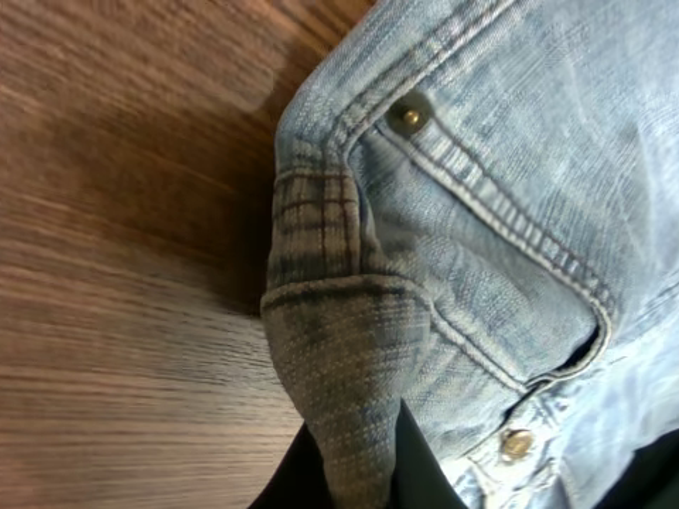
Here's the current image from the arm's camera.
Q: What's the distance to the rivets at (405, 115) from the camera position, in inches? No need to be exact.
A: 4 inches
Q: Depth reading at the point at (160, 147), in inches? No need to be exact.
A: 3 inches
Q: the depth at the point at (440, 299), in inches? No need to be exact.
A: 5 inches
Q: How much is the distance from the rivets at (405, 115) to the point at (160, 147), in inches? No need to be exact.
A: 2 inches
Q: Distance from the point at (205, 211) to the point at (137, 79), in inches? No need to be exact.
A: 1 inch
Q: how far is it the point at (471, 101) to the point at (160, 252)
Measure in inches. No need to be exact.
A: 3 inches
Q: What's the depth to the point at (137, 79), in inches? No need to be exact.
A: 3 inches
